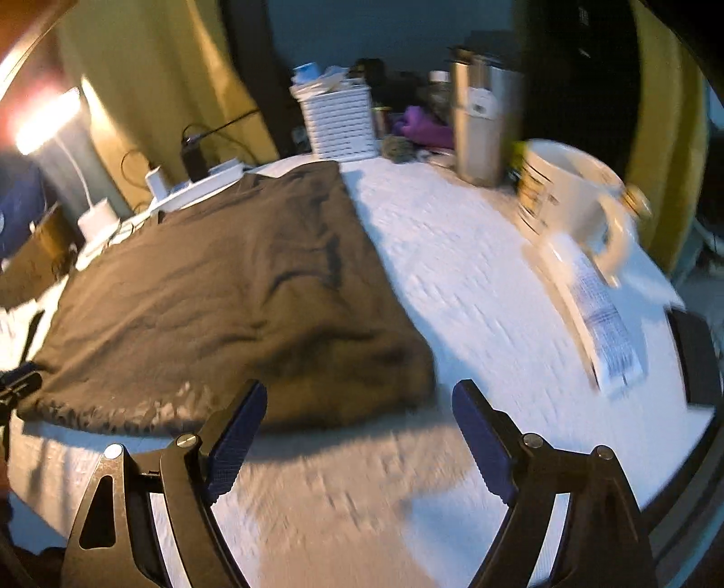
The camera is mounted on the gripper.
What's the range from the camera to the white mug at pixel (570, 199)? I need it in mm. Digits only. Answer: 154
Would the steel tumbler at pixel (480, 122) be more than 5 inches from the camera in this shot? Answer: Yes.
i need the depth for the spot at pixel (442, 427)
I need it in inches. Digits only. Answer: 5.2
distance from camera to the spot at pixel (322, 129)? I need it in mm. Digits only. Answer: 337
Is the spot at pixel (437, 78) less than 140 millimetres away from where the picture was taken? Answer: No.
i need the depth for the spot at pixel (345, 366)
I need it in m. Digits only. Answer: 0.157
